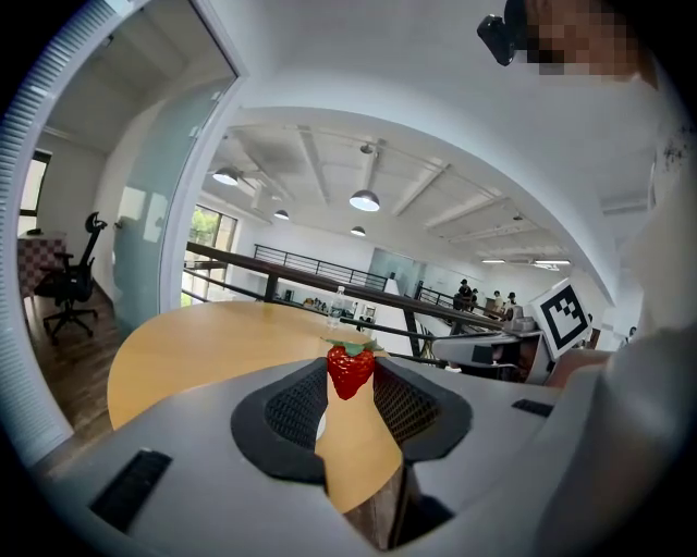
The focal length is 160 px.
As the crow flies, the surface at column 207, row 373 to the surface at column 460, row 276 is 7918 mm.
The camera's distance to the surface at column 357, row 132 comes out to 1091 mm.
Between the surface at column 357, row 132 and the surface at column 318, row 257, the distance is 5560 mm.
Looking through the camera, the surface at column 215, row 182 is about 3267 mm away.
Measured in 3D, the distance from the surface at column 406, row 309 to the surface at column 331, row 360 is 1031 mm.
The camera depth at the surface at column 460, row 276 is 6297 mm.
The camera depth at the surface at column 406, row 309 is 1047 mm.
